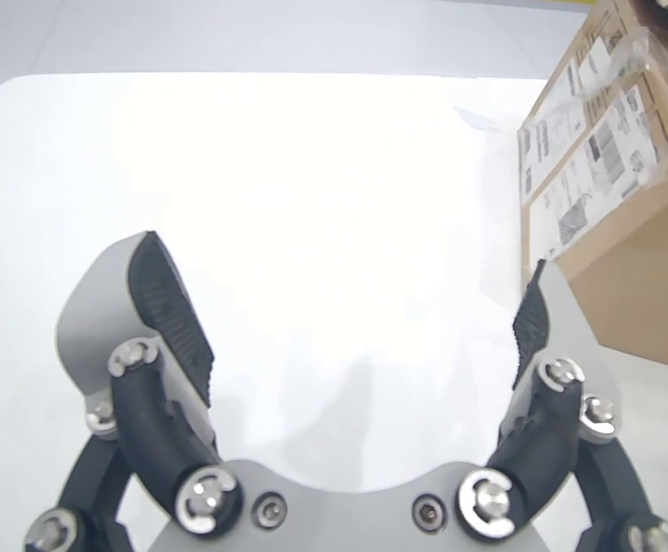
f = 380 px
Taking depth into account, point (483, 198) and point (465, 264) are 7.7 cm apart.
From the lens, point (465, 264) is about 30.5 cm away.
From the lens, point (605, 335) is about 26.9 cm away.
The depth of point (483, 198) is 34.1 cm.
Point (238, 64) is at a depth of 135.6 cm.
